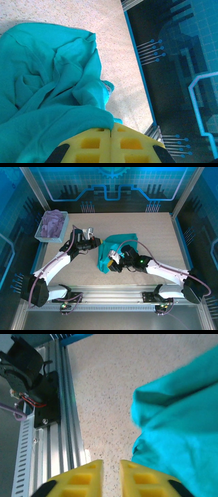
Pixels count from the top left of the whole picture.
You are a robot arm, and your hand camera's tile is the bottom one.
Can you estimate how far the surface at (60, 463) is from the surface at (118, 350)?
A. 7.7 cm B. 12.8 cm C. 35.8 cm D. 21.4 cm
C
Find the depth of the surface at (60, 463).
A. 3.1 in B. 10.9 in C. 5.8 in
B
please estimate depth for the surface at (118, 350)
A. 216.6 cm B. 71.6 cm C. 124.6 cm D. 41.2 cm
D
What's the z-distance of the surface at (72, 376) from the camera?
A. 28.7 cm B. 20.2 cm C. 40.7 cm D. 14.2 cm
C
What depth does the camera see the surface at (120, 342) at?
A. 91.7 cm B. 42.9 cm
B
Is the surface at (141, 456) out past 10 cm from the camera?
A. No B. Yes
B
